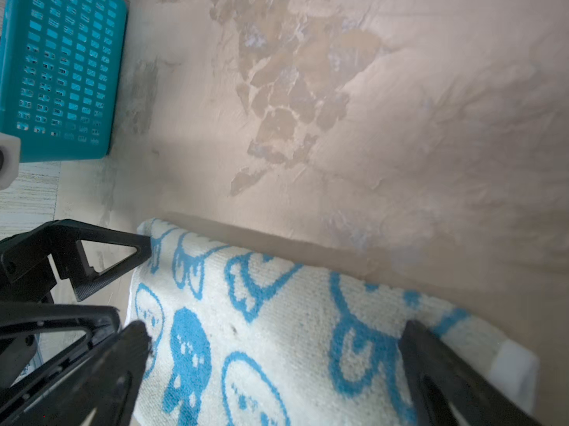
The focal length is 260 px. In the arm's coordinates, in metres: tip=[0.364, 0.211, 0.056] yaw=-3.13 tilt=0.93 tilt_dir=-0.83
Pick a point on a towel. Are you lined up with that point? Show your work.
Towel: pixel (270, 302)
Spot straight below the gripper: (315, 320)
Gap right in the picture: about -0.026 m
Gap up in the picture: about 0.004 m
Picture right, in the arm's axes = (cos(yaw), sin(yaw)) = (cos(-3.13), sin(-3.13)) = (-1.000, -0.012)
Picture up, in the arm's axes = (-sin(yaw), cos(yaw)) = (0.012, -1.000)
Move = gap right * picture right + gap up * picture up = -0.026 * (-1.000, -0.012) + 0.004 * (0.012, -1.000) = (0.026, -0.004) m
Target = tip + move = (0.364, 0.211) + (0.026, -0.004) = (0.390, 0.207) m
Length of the move = sqrt(0.026^2 + (-0.004)^2) = 0.026 m
Lined up (within 0.02 m)? 0.026 >= 0.02, so no
